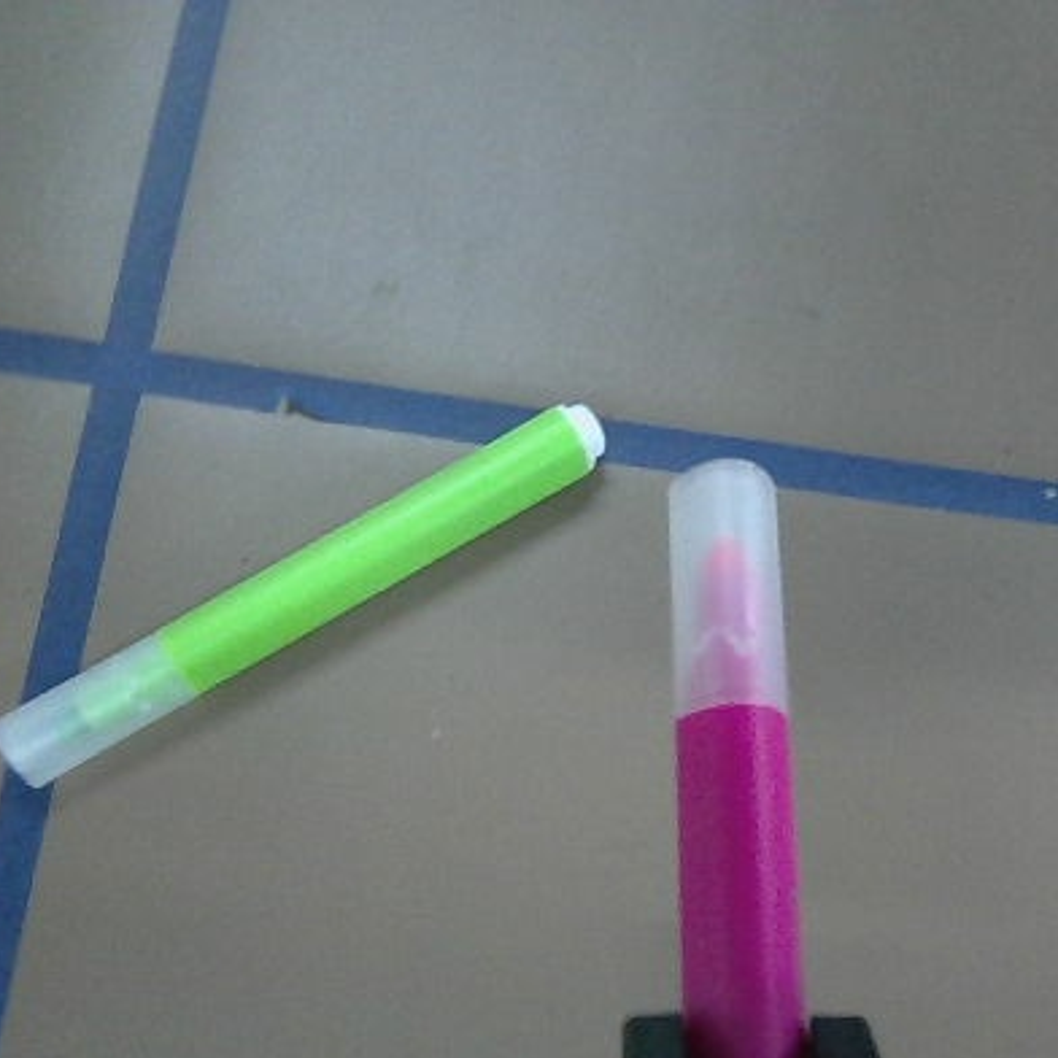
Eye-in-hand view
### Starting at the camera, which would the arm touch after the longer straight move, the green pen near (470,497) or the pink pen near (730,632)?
The green pen.

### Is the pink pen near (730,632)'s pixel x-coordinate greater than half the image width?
Yes.

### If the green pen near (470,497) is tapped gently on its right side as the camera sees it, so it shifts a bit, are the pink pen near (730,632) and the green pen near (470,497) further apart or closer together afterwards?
Further apart.

